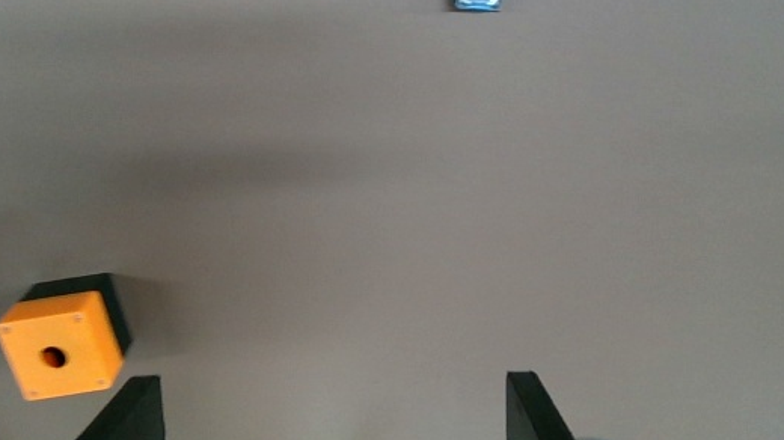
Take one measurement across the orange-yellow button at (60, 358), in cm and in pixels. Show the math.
Physical size: about 8.3 cm
Opposite edges: (51, 298), (66, 393)
Size in the image = sqrt((66 - 51)^2 + (393 - 298)^2) = 96 px
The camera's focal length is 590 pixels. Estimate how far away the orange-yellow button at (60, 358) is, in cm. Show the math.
Depth = focal length * physical size / size in the image = 590 * 8.3 / 96 = 51.0 cm
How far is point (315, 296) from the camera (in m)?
0.54
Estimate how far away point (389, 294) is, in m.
0.55
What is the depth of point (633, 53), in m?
0.48
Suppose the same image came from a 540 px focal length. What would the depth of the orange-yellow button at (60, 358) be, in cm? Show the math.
Depth = focal length * physical size / size in the image = 540 * 8.3 / 96 = 46.7 cm
